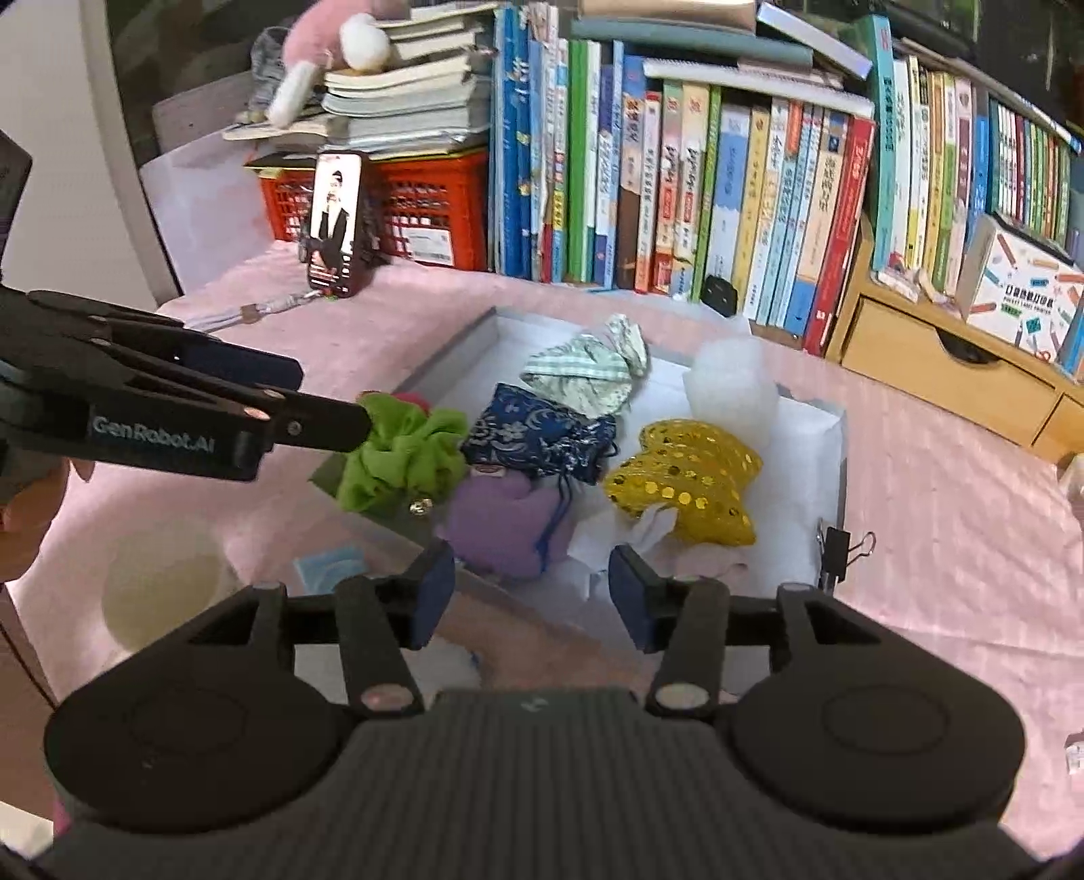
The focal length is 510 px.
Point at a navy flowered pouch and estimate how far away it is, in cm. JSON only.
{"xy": [535, 439], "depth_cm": 30.5}
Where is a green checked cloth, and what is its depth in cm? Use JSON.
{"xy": [590, 368], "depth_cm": 31.6}
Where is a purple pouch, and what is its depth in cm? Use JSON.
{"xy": [501, 520], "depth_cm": 26.2}
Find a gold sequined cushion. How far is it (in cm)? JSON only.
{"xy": [685, 481], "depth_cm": 24.3}
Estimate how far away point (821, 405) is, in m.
0.332
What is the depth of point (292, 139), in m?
0.524
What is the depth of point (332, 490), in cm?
27.6
